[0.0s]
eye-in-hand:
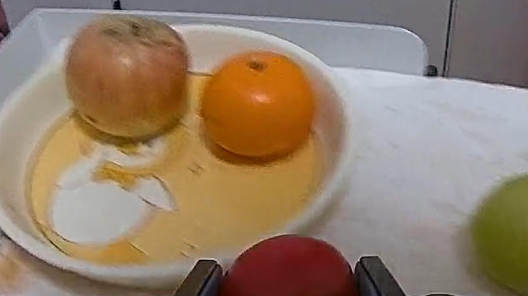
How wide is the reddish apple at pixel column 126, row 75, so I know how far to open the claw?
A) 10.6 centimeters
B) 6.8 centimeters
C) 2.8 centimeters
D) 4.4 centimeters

B)

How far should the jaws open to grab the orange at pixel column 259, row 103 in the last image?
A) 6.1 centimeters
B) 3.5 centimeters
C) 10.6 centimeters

A)

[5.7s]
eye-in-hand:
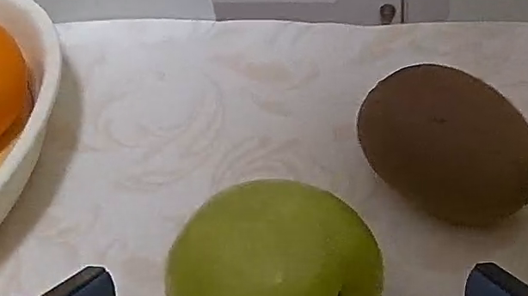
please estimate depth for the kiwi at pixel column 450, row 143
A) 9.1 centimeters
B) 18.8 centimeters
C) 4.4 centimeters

B)

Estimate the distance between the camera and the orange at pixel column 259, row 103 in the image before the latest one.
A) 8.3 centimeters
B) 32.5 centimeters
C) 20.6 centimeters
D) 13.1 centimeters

B)

